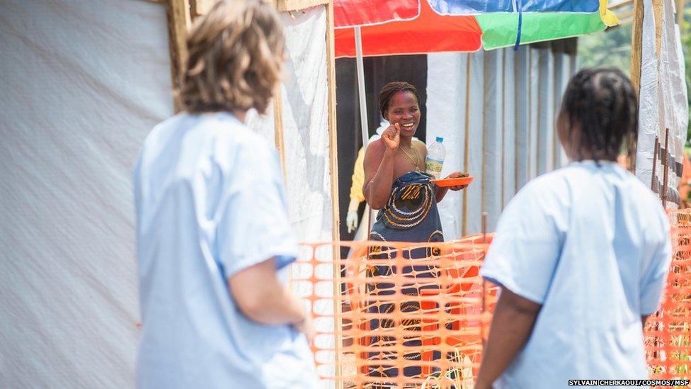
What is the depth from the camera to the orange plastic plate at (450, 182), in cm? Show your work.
Edges: (431, 181), (473, 178)
Real size across the view ~ 26.2 cm
Size in the image = sqrt((473 - 431)**2 + (181 - 178)**2) = 42 px
Focal length ~ 1660 px
Distance = focal length * real size / size in the image = 1660 * 26.2 / 42 = 1035.5 cm
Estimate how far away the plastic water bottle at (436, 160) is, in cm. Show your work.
Edges: (441, 136), (433, 178)
Real size across the view ~ 27.1 cm
Size in the image = sqrt((441 - 433)**2 + (178 - 136)**2) = 43 px
Distance = focal length * real size / size in the image = 1660 * 27.1 / 43 = 1046.2 cm
